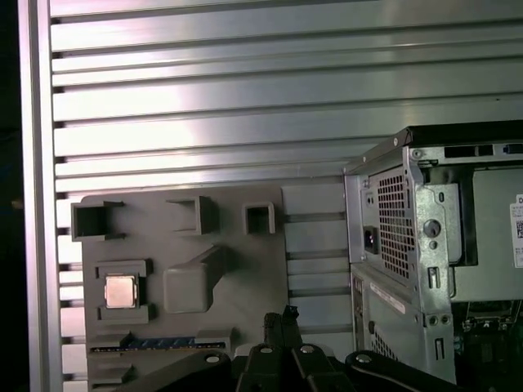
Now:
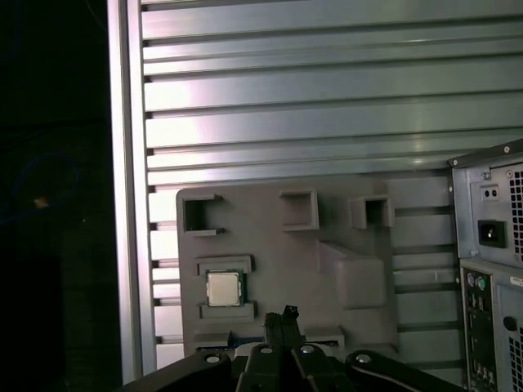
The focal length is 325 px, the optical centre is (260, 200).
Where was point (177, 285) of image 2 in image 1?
[81, 287]
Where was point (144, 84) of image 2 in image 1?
[53, 95]
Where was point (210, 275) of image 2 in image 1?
[108, 278]
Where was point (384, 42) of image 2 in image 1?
[282, 52]
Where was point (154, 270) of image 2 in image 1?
[61, 273]
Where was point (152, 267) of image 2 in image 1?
[59, 270]
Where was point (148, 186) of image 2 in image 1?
[56, 193]
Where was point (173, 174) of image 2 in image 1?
[80, 181]
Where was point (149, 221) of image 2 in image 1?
[57, 226]
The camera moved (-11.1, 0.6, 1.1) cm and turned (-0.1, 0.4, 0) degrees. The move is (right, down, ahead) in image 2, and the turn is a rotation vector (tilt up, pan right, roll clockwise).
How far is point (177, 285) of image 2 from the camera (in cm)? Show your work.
Same point in image 1: (81, 287)
Lens distortion: small
Without the rotation = (81, 287) rotated by (0.1, -0.4, 0) degrees = (78, 287)
Disparity in x = 78 − 177 = -99 px
Pixels from centre = 78 − 260 = -182 px
Depth = (focal length × move right − pixels from centre × move ahead) ÷ disparity = (325 × (-11.1) − (-182) × 1.1) ÷ (-99) = (-3607.5 − (-200.2)) ÷ (-99) = -3407.3 ÷ (-99) = 34.4 cm
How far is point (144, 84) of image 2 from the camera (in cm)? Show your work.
Same point in image 1: (53, 95)
Lens distortion: small
Without the rotation = (53, 95) rotated by (0.1, -0.4, 0) degrees = (50, 94)
Disparity in x = 50 − 144 = -94 px
Pixels from centre = 50 − 260 = -210 px
Depth = (focal length × move right − pixels from centre × move ahead) ÷ disparity = (325 × (-11.1) − (-210) × 1.1) ÷ (-94) = (-3607.5 − (-231)) ÷ (-94) = -3376.5 ÷ (-94) = 35.9 cm
